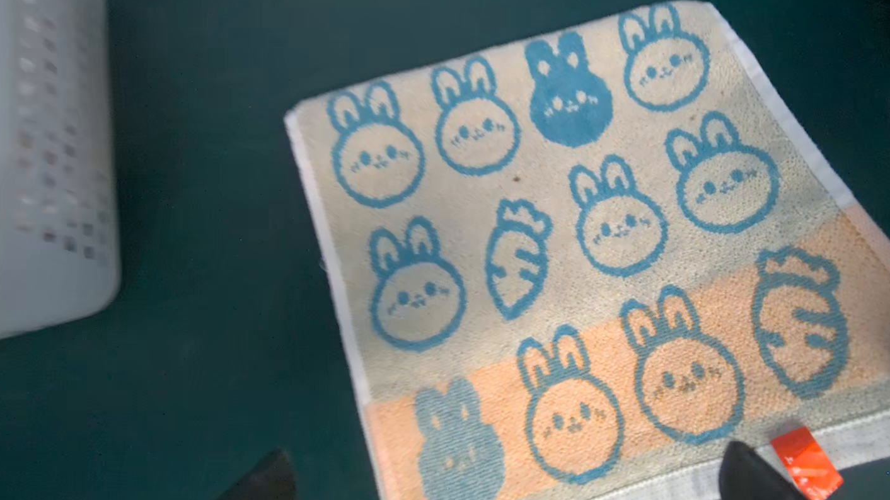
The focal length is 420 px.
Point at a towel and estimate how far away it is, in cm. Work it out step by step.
Pixel: (621, 287)
Edge pixels: (344, 348), (860, 206)
Apparent size = √((860 - 344)² + (348 - 206)²) = 535 px
Actual size ≈ 30.3 cm
Distance = focal length · actual size / apparent size = 420 · 30.3 / 535 = 23.8 cm
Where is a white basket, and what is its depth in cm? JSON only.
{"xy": [29, 271], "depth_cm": 16.2}
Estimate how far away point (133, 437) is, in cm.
20.5
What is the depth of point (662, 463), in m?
0.214
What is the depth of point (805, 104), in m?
0.268
